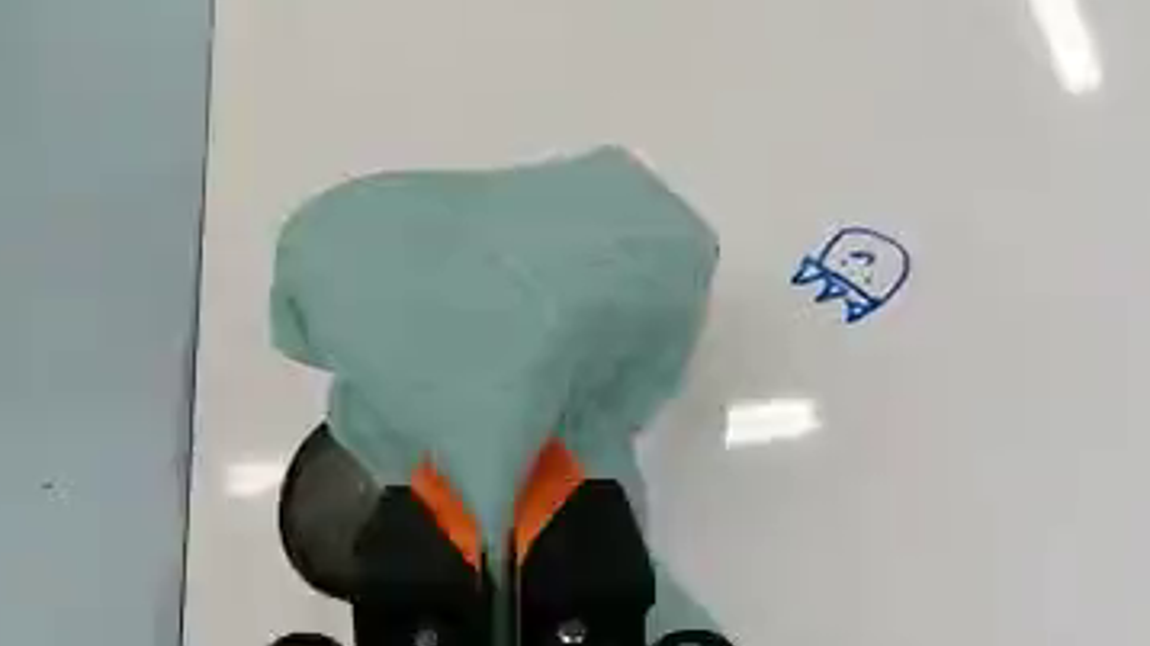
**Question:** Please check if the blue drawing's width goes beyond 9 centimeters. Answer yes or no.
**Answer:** No.

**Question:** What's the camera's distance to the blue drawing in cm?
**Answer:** Approximately 33.1 centimeters.

